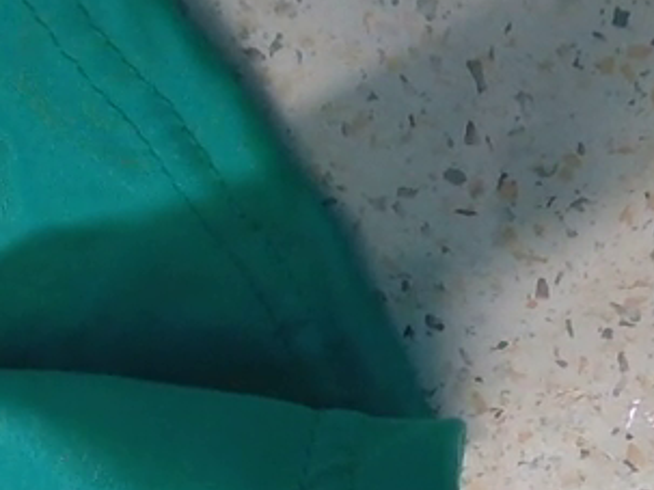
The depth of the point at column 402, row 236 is 13.7 centimeters.
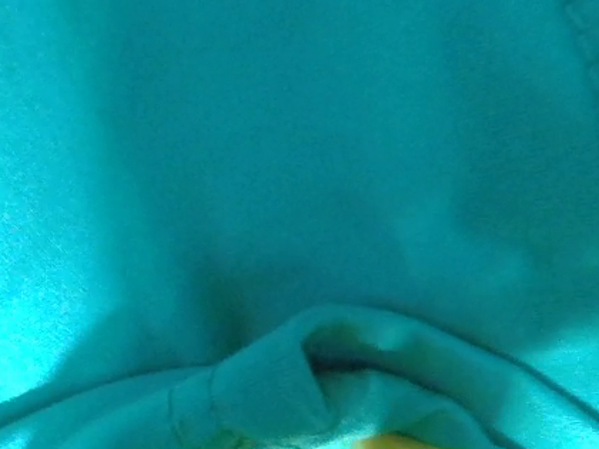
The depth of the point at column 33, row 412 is 8.5 centimeters.
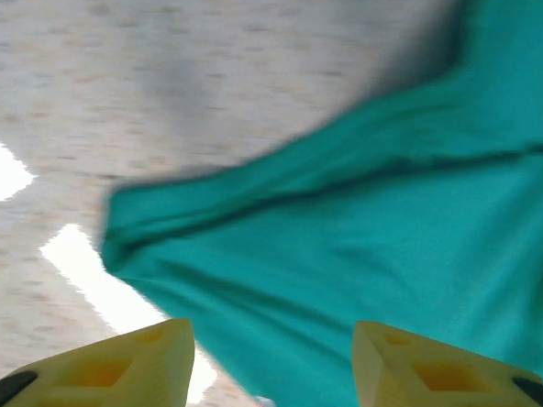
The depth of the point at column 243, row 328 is 16.7 centimeters.
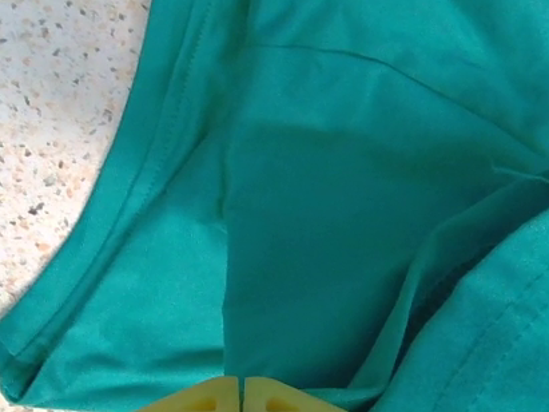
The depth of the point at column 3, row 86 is 17.9 centimeters.
